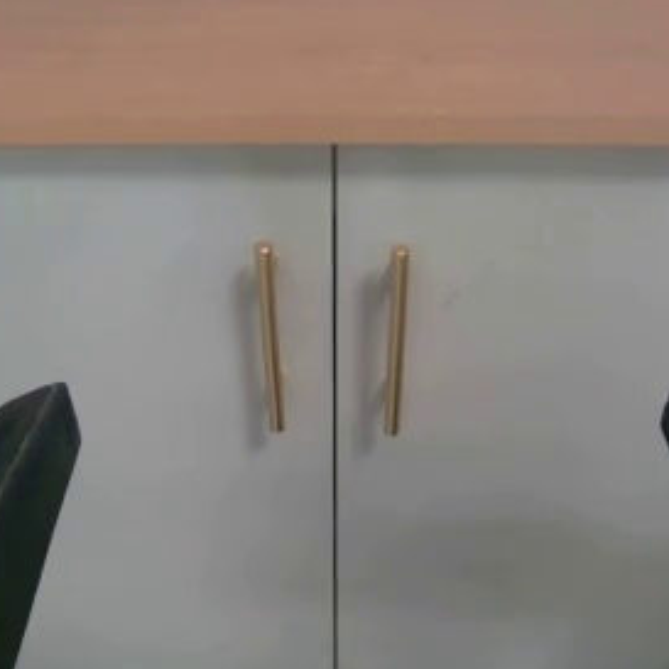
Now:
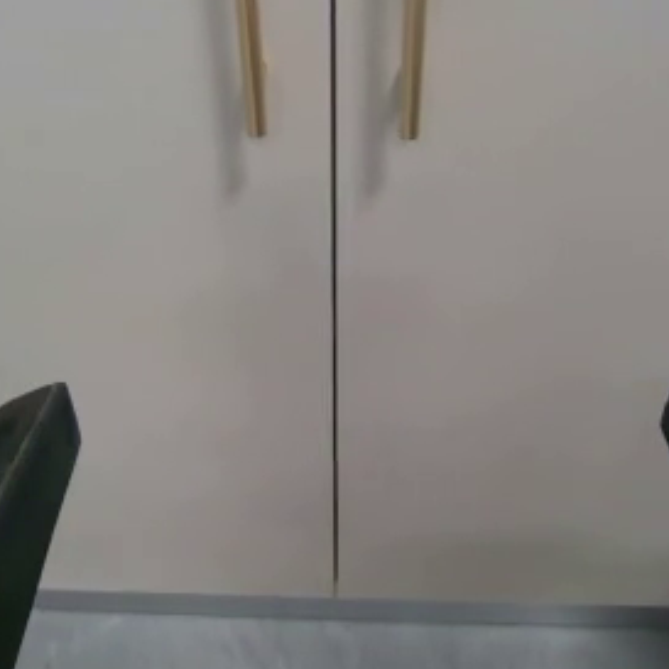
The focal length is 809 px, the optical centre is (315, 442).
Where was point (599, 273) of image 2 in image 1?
[542, 500]
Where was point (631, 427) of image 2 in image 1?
[574, 596]
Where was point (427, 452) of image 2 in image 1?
[410, 610]
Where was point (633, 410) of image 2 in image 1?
[575, 585]
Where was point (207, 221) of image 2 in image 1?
[235, 467]
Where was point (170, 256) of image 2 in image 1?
[206, 487]
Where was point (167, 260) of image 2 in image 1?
[204, 490]
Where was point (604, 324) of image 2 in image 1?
[548, 531]
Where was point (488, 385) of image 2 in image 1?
[458, 569]
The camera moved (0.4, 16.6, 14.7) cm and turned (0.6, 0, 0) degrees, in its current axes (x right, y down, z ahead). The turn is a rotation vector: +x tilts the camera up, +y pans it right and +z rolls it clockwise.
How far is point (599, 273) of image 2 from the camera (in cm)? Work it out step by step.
In image 1: (542, 500)
Lens distortion: small
With the camera's turn undone = (542, 500) rotated by (-0.6, 0, 0) degrees = (542, 509)
Parallax in y = 509 - 273 = 236 px
Pixels from centre = 509 - 442 = 67 px
Depth = (focal length * move down - pixels from centre * move ahead) / parallax = (809 * 16.6 - 67 * 14.7) / 236 = (13429.4 - 984.9) / 236 = 12444.5 / 236 = 52.7 cm
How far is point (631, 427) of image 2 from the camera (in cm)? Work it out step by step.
In image 1: (574, 596)
Lens distortion: small
With the camera's turn undone = (574, 596) rotated by (-0.6, 0, 0) degrees = (575, 605)
Parallax in y = 605 - 427 = 178 px
Pixels from centre = 605 - 442 = 163 px
Depth = (focal length * move down - pixels from centre * move ahead) / parallax = (809 * 16.6 - 163 * 14.7) / 178 = (13429.4 - 2396.1) / 178 = 11033.3 / 178 = 62.0 cm
